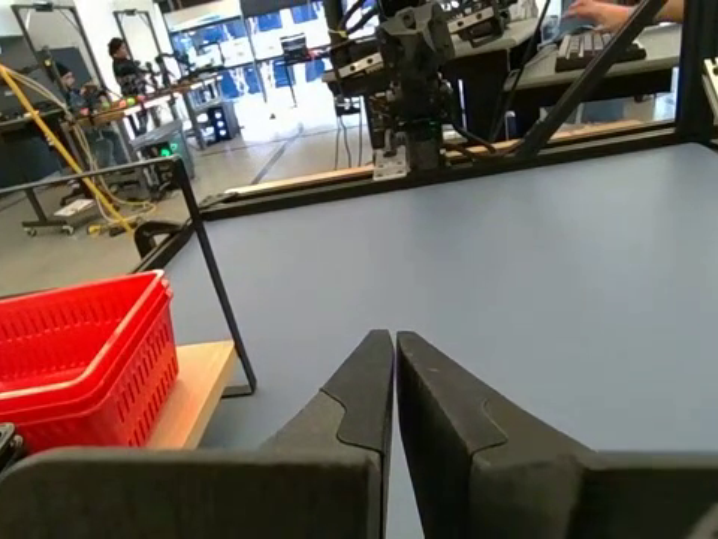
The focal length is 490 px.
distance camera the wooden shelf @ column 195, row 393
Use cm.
30.6 centimetres.
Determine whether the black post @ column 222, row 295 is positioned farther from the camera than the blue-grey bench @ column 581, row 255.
No.
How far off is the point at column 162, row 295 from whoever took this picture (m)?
0.290 metres.
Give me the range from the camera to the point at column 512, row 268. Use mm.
464 millimetres.
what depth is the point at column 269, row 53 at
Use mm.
4148 millimetres.
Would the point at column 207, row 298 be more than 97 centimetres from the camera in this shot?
No.
